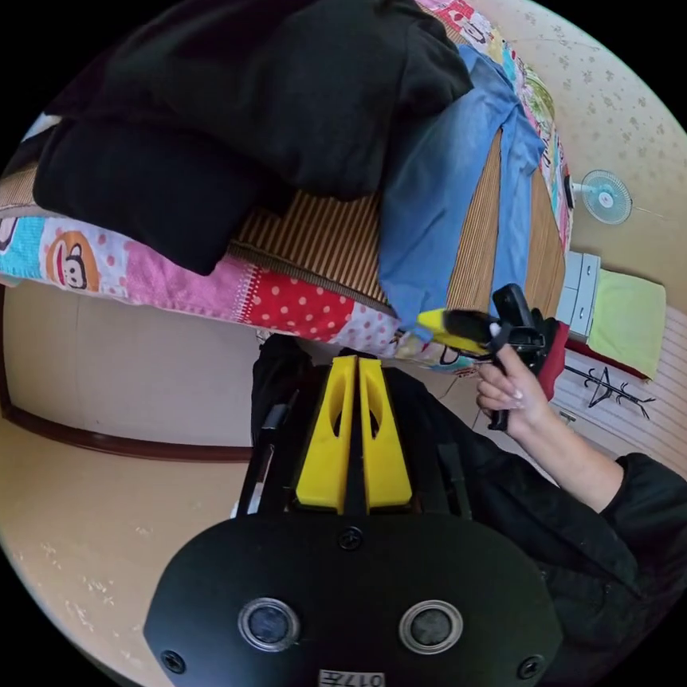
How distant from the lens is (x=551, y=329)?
650 mm

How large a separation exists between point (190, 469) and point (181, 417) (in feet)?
0.892

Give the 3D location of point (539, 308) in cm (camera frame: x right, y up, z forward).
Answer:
(83.9, 17.6, 73.1)

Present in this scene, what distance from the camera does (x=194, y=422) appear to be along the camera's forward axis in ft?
3.244

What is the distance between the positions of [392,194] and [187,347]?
3.360 feet

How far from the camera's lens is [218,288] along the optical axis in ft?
0.734

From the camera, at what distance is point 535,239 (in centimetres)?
53.8

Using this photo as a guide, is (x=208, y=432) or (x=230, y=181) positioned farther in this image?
(x=208, y=432)

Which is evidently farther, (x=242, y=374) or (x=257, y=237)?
(x=242, y=374)

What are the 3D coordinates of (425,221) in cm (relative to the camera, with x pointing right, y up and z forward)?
(11.7, 18.2, 29.0)

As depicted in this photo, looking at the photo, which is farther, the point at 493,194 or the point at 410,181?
the point at 493,194

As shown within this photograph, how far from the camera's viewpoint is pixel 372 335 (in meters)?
0.333

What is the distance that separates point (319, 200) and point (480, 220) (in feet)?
1.099

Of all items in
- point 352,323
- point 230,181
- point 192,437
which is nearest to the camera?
point 230,181

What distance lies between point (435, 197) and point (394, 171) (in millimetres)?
81

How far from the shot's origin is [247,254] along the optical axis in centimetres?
22.2

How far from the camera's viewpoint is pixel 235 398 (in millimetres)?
1076

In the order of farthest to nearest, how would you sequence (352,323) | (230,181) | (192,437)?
(192,437), (352,323), (230,181)

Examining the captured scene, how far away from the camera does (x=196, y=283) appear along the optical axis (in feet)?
0.691

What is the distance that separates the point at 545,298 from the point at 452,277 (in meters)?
0.814

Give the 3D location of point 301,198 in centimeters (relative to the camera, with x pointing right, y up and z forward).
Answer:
(-4.9, 16.6, 22.6)

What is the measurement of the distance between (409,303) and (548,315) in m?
1.090

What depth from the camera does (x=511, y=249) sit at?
446mm
